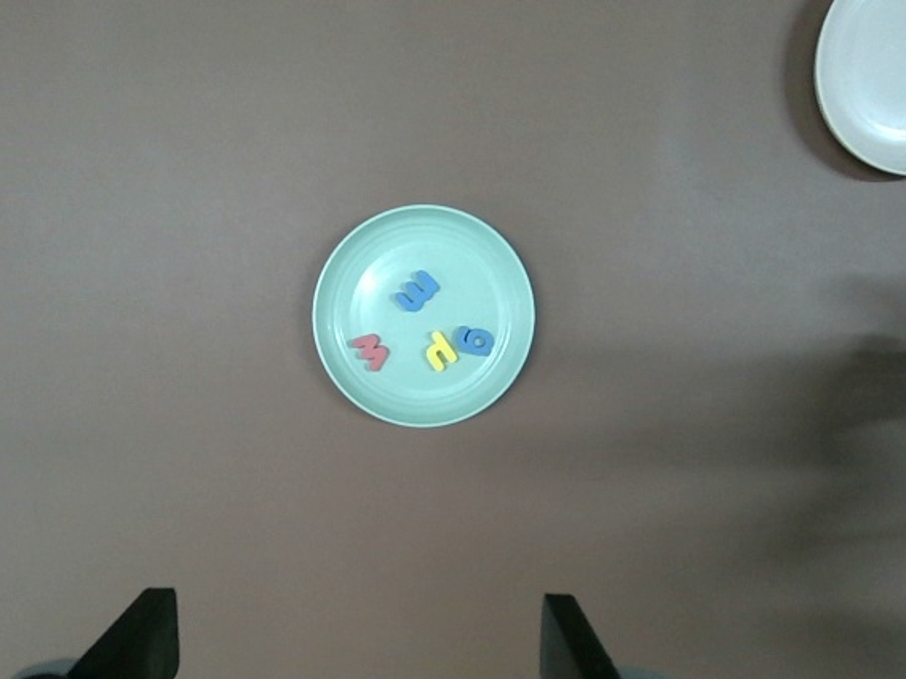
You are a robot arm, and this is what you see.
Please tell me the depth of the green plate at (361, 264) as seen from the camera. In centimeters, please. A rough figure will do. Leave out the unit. 57
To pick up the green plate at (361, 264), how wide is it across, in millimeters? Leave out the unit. 200
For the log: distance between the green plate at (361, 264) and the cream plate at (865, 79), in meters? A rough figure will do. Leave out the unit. 0.46
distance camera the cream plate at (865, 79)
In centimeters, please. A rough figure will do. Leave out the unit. 53
